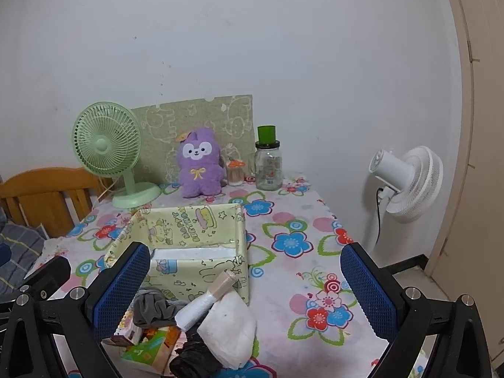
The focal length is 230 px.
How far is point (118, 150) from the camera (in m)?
0.53
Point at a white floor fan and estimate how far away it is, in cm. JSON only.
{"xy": [412, 179], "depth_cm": 60.9}
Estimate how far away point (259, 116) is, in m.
0.73
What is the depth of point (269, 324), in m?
0.26
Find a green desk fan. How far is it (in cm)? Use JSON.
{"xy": [106, 131], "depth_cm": 50.2}
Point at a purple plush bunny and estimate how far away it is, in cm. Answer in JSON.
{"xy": [201, 171], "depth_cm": 64.7}
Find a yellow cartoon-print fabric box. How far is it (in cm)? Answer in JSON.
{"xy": [209, 233], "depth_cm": 40.1}
